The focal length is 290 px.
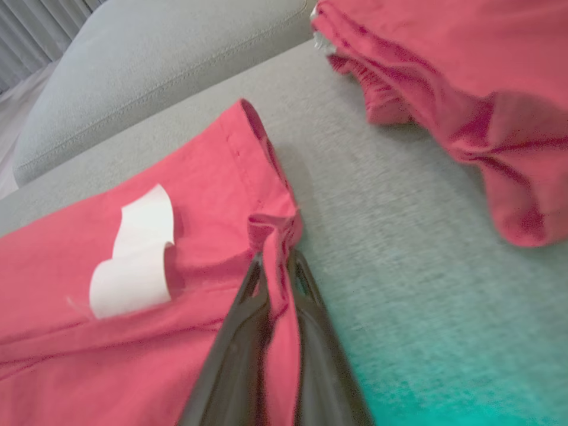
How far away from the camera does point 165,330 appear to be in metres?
0.093

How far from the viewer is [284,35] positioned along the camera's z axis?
1.334 ft

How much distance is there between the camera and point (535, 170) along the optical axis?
0.075 metres

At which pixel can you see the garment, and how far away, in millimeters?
(15,307), 120 millimeters

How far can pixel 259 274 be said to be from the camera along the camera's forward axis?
9.0 cm

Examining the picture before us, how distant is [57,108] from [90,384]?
18.87 inches

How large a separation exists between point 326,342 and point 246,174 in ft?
0.259

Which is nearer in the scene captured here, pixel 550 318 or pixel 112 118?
pixel 550 318

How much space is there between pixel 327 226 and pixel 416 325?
0.045 m

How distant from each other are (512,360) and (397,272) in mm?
35

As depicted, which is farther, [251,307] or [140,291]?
[140,291]

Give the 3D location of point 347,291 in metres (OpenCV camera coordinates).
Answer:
(0.020, 0.025, 0.091)

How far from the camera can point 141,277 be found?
0.325 feet

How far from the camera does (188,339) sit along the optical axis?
0.092m

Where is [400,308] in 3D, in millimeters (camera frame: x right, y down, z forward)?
(34, 28, 84)

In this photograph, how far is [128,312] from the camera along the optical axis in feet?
0.320

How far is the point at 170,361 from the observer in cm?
8.8

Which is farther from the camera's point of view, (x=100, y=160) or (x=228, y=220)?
(x=100, y=160)
